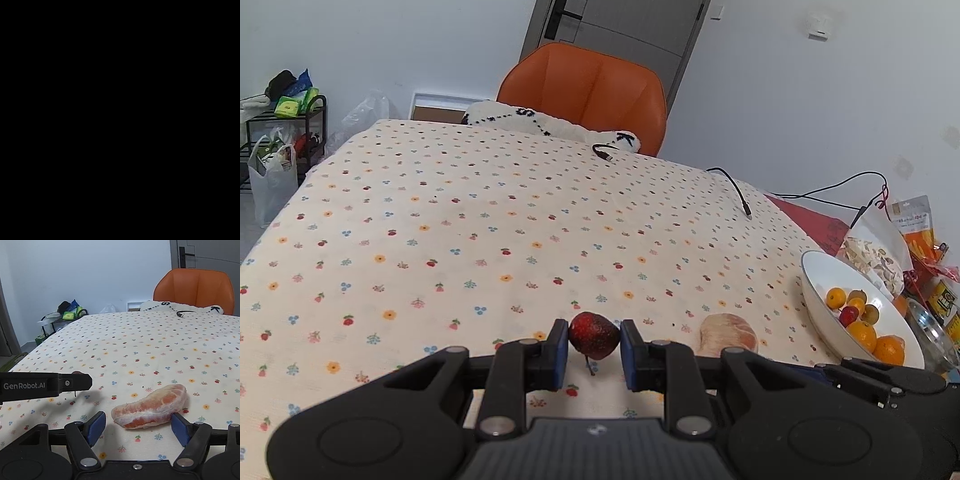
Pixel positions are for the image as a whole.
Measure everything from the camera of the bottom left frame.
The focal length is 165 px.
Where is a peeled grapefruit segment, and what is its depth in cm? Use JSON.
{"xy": [150, 406], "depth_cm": 15.5}
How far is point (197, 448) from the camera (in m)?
0.07
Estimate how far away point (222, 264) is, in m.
1.20
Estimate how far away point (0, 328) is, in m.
1.97
